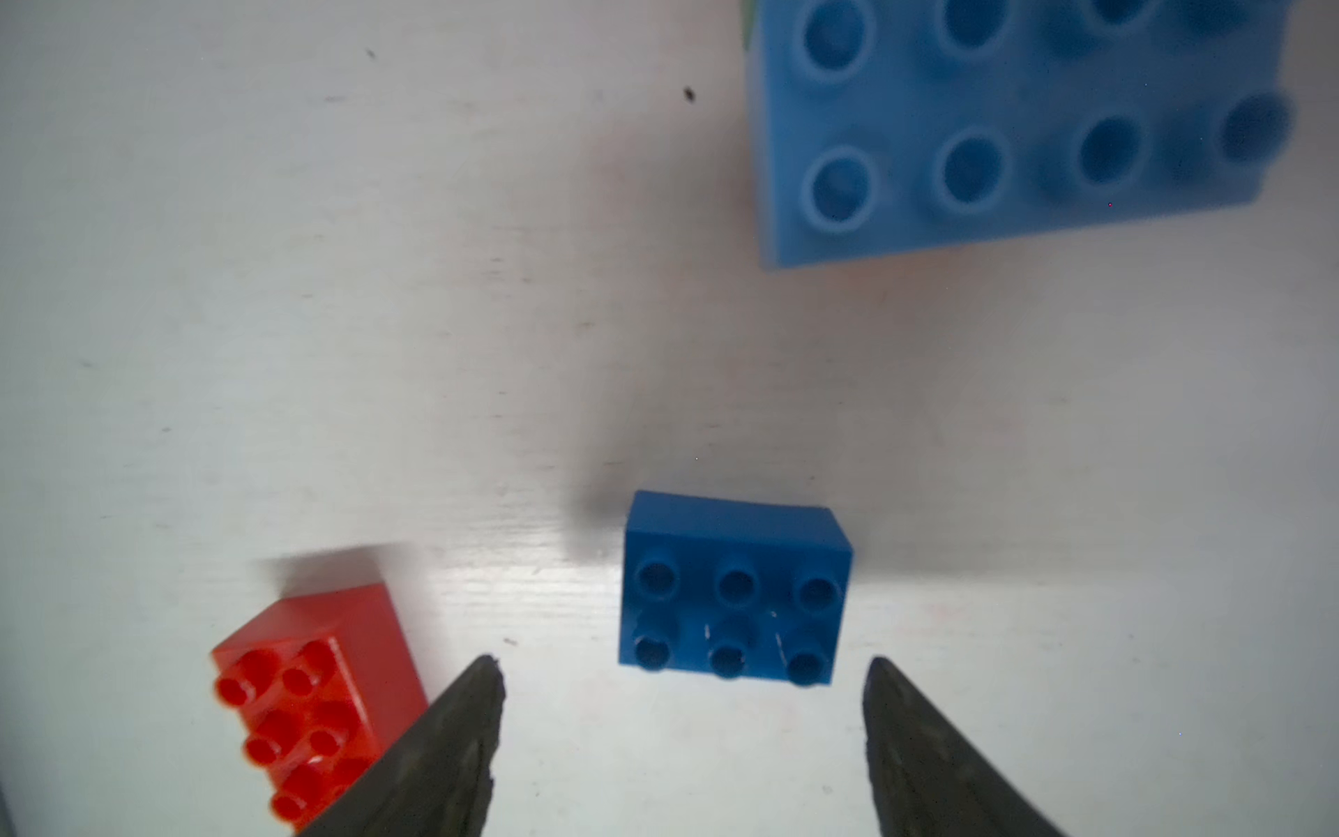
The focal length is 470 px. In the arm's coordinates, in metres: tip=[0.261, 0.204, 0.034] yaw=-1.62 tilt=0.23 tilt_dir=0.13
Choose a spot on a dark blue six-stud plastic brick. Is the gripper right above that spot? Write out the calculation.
Dark blue six-stud plastic brick: pixel (731, 588)
Going straight down, the gripper lands at: (676, 659)
Gap right in the picture: about 0.011 m
Gap up in the picture: about 0.015 m
Picture right, in the arm's axes = (cos(yaw), sin(yaw)) = (cos(-1.62), sin(-1.62)) = (-0.049, -0.999)
Picture up, in the arm's axes = (-sin(yaw), cos(yaw)) = (0.999, -0.049)
Move = gap right * picture right + gap up * picture up = 0.011 * (-0.049, -0.999) + 0.015 * (0.999, -0.049) = (0.014, -0.012) m
Goal = tip + move = (0.261, 0.204) + (0.014, -0.012) = (0.275, 0.192) m
Length of the move = sqrt(0.014^2 + (-0.012)^2) = 0.018 m
Lined up (within 0.02 m)? 0.018 < 0.02, so yes
